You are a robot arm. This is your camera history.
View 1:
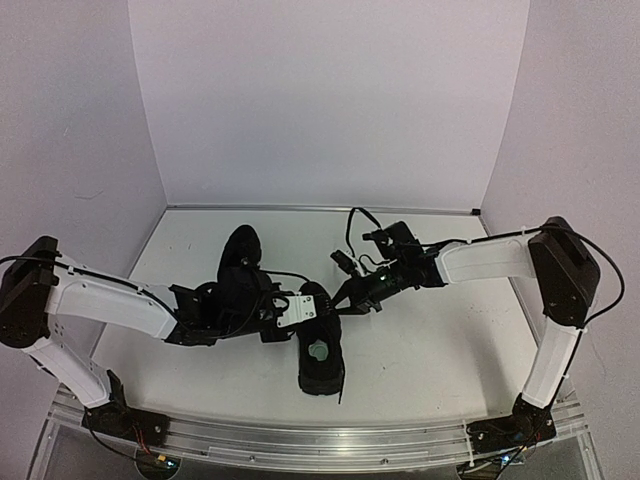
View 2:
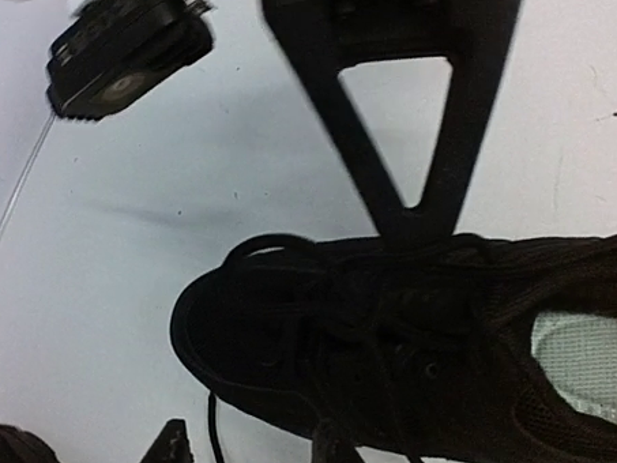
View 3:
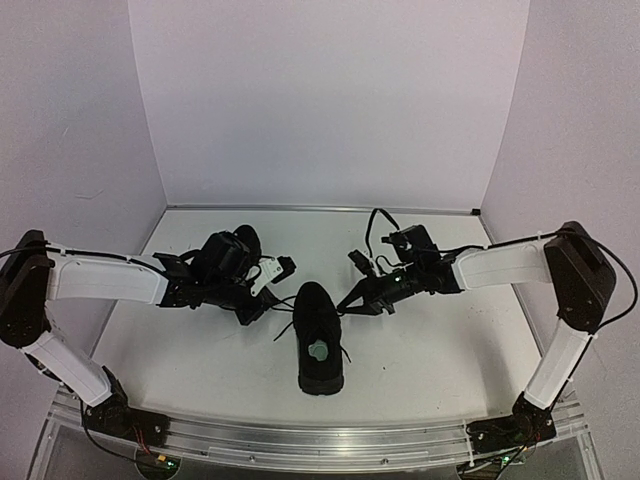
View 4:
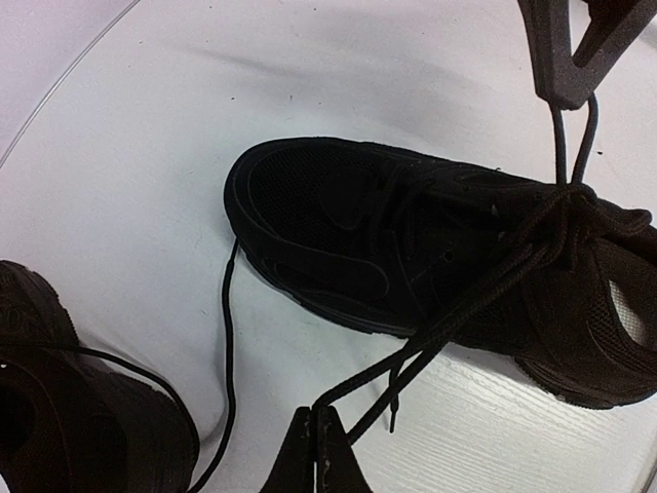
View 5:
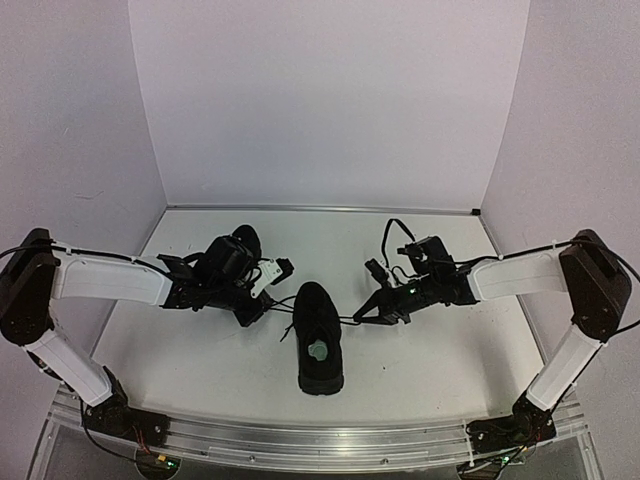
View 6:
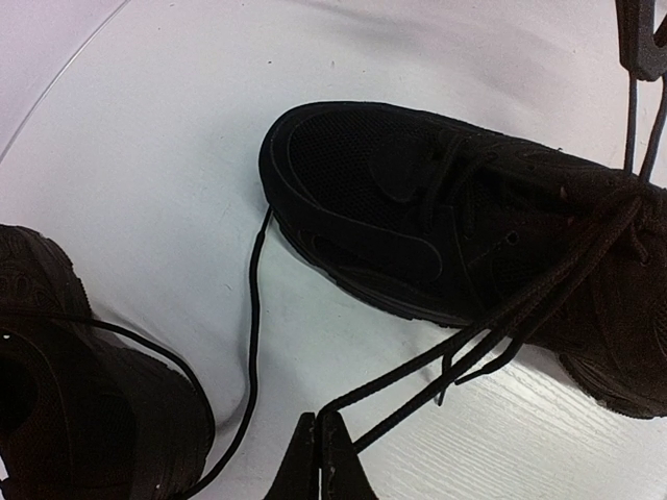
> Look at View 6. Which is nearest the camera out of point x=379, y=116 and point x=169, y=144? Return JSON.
{"answer": "point x=379, y=116"}
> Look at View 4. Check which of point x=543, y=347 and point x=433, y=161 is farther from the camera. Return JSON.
{"answer": "point x=433, y=161"}
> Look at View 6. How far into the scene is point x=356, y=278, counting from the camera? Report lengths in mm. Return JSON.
{"answer_mm": 152}
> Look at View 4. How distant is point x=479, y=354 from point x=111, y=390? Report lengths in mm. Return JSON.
{"answer_mm": 216}
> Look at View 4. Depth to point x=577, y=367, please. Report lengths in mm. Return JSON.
{"answer_mm": 106}
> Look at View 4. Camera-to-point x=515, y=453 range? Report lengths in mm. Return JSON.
{"answer_mm": 157}
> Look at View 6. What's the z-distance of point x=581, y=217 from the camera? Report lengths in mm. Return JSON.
{"answer_mm": 90}
